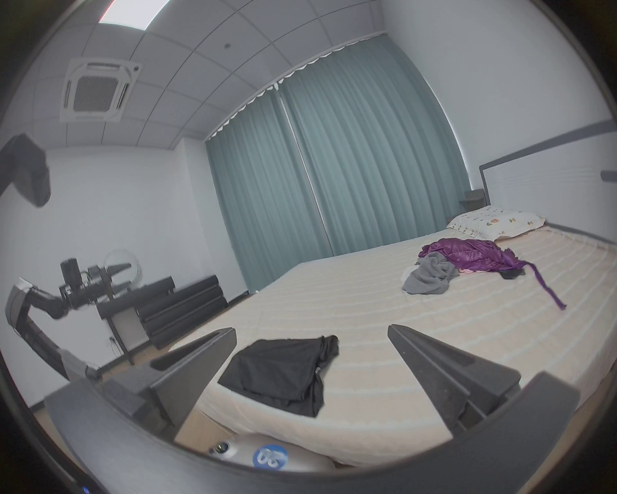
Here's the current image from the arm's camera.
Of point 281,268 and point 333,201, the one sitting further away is point 281,268.
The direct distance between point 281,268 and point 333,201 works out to 1.16 metres.
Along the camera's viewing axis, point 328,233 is 1.96 metres out.
